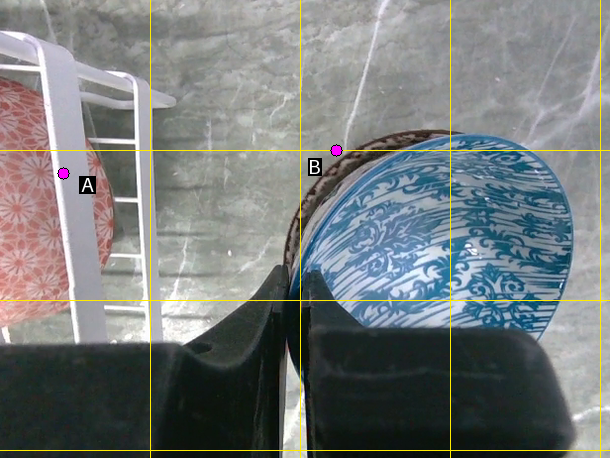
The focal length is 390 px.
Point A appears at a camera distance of 0.113 metres.
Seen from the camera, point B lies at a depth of 0.214 metres.
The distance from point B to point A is 0.136 metres.
